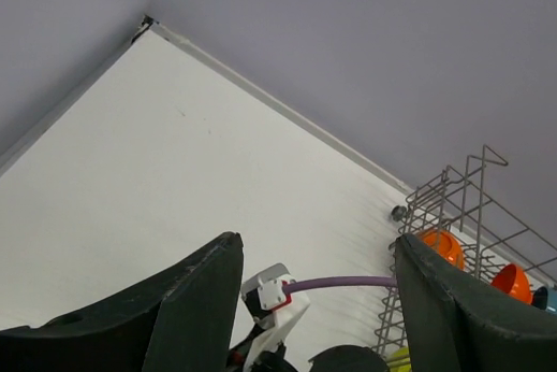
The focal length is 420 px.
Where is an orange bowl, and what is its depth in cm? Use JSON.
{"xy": [511, 280], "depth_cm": 77.5}
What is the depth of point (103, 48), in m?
0.67
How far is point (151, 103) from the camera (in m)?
0.67
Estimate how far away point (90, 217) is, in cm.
54.1
